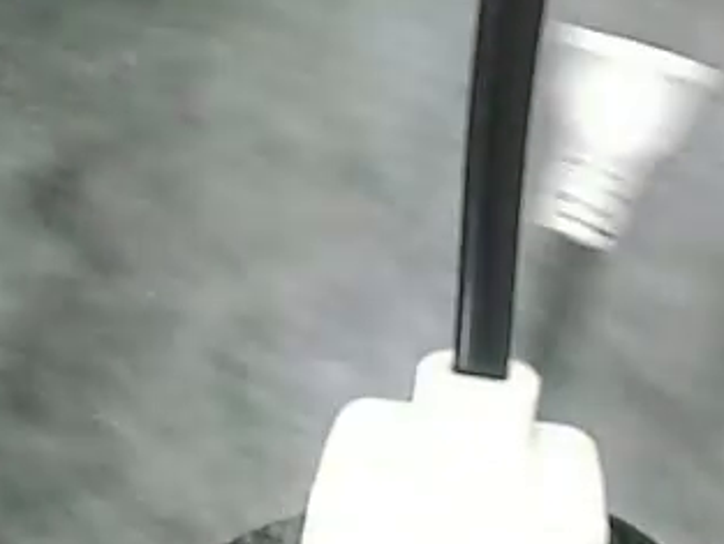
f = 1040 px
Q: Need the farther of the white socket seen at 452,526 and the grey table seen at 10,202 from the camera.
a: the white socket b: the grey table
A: b
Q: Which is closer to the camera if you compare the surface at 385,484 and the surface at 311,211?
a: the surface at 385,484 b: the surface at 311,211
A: a
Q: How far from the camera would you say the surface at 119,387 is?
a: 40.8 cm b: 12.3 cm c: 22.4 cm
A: c
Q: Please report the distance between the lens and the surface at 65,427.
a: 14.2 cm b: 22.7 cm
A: b
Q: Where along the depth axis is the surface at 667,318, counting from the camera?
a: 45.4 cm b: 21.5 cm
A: b
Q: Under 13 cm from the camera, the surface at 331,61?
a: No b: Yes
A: a
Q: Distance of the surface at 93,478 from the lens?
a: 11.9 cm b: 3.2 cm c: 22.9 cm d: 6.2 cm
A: c
